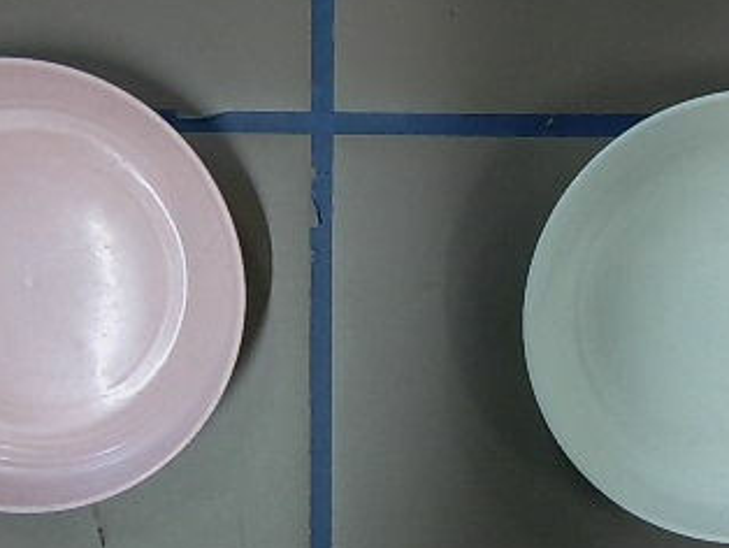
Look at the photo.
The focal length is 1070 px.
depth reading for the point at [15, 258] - 19.9 inches
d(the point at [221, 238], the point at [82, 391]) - 4.0 inches
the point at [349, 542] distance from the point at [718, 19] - 11.7 inches
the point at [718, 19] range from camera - 18.2 inches
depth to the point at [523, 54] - 18.6 inches
